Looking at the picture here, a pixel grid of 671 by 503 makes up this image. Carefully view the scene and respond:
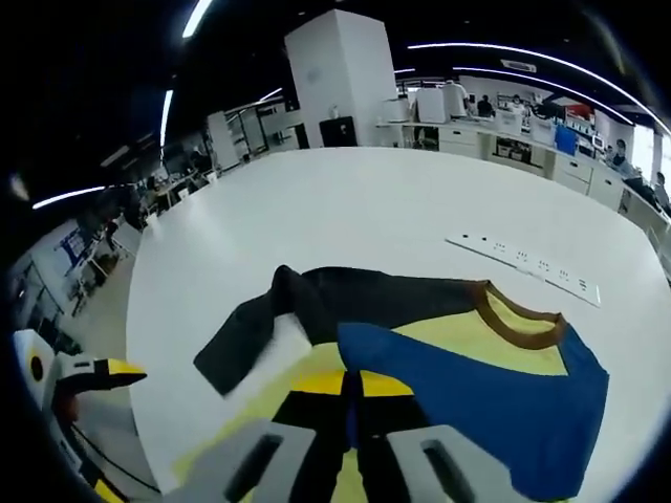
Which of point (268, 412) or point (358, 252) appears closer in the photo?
point (268, 412)

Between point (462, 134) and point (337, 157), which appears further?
point (462, 134)

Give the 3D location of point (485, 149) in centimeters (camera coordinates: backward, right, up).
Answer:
(-182.6, 153.5, 130.7)

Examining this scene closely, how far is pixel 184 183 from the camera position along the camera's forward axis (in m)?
3.489

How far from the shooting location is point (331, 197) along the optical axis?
0.523 m

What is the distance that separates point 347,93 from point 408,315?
2.782 meters

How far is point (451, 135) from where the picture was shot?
166.2 cm

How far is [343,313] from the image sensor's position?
0.812 ft

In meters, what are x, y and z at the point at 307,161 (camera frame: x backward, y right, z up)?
(-0.905, -0.176, 0.477)

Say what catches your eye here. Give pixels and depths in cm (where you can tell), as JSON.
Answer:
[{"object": "dark sleeve", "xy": [267, 320], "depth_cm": 25.5}, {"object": "table", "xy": [347, 204], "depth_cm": 47.3}, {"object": "blue panel", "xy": [493, 405], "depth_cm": 13.3}, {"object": "brown collar", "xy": [525, 316], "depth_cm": 18.9}, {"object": "white pillar", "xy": [340, 72]}]

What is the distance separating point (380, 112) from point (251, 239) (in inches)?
110.53

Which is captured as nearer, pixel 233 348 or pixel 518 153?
pixel 233 348

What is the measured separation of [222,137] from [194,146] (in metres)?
0.841

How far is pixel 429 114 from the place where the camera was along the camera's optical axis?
1.727 meters

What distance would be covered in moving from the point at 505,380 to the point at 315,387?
0.574ft

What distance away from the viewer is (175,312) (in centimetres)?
31.2

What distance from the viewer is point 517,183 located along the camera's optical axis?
0.458m

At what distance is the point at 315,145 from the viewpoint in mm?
2826
